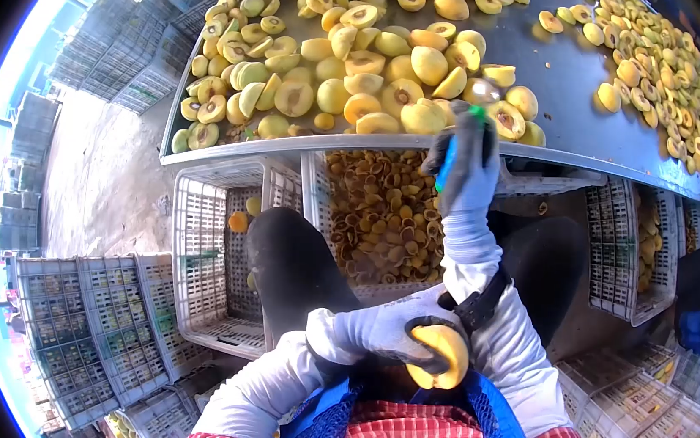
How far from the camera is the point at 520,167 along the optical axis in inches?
25.21

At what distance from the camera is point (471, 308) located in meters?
0.233

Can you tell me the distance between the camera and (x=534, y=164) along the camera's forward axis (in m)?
0.602

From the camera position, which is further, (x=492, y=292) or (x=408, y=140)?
(x=408, y=140)

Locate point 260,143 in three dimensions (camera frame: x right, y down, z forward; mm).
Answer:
(-156, -132, 421)

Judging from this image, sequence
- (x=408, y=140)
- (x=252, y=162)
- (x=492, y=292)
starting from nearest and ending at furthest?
(x=492, y=292) < (x=408, y=140) < (x=252, y=162)

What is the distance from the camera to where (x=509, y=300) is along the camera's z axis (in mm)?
230

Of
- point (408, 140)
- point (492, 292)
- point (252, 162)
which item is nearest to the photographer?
point (492, 292)

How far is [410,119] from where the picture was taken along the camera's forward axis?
1.189ft

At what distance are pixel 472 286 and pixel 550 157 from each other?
25.7 cm

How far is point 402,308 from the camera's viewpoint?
0.856ft

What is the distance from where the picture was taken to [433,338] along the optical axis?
0.217 m

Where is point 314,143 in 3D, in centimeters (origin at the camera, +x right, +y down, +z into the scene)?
(-5.5, -11.7, 39.1)

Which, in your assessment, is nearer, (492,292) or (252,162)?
(492,292)

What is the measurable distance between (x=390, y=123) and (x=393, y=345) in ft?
0.991

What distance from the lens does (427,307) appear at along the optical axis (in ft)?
0.835

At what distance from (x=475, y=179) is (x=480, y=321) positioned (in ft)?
0.476

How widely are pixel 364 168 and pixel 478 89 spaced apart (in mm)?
479

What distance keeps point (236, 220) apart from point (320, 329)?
2.415 feet

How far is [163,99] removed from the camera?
3.684 ft

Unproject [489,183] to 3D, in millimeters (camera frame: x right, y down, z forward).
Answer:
(143, -37, 237)

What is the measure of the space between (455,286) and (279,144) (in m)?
0.341
